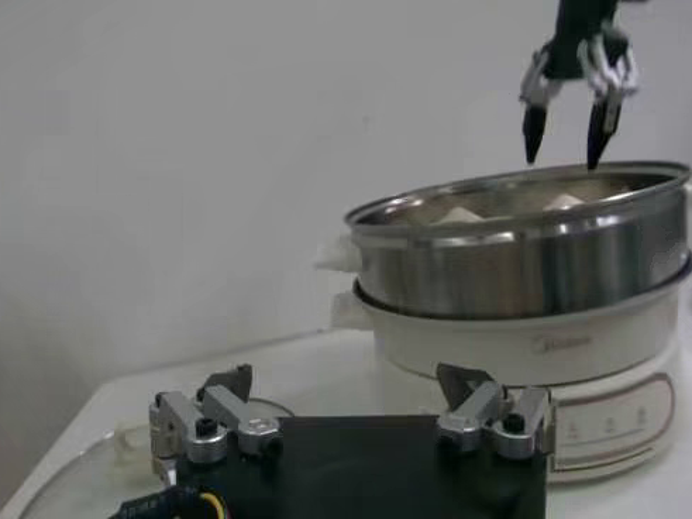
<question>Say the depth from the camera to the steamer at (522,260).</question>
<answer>The depth is 31.7 centimeters.</answer>
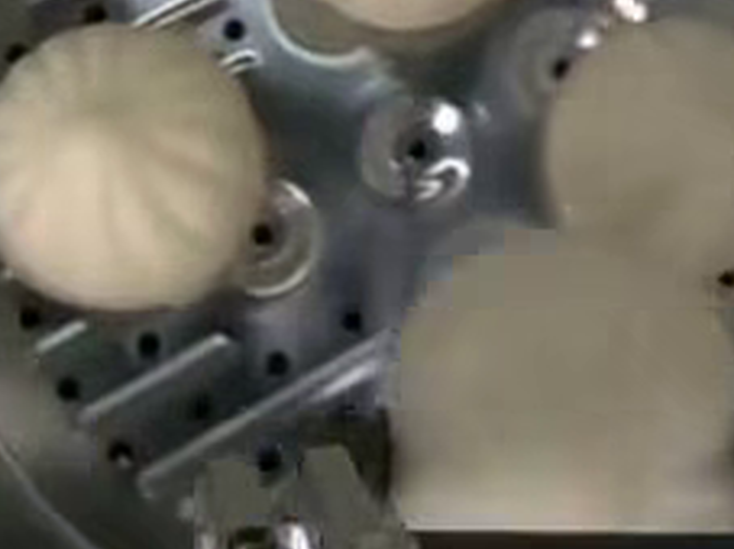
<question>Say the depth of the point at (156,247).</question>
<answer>The depth is 27.7 centimeters.</answer>
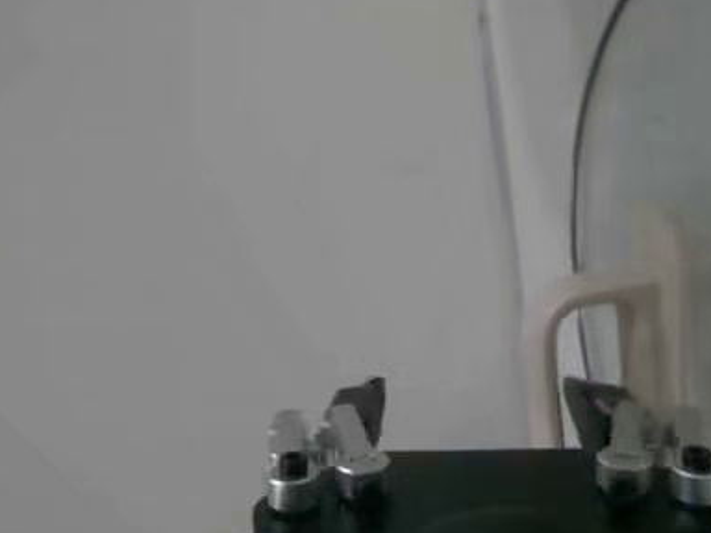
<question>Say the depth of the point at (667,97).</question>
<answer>The depth is 20.2 centimeters.</answer>
